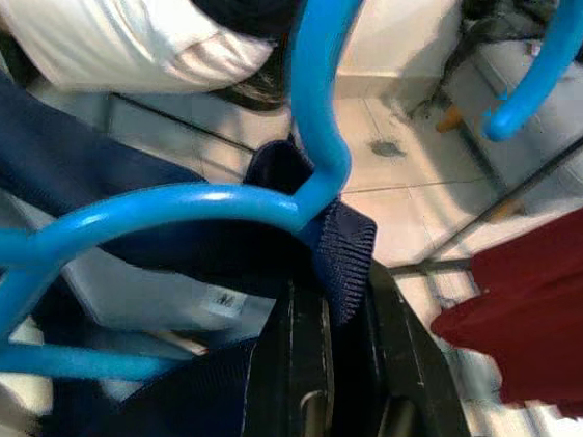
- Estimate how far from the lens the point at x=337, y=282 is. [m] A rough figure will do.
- Around 0.08 m
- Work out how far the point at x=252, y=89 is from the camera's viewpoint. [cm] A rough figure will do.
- Around 66 cm
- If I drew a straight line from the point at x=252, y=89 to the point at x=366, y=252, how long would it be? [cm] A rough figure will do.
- Around 62 cm
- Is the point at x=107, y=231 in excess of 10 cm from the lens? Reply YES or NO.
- NO
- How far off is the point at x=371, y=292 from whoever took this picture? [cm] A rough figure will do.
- Around 8 cm
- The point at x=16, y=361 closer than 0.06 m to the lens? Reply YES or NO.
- NO
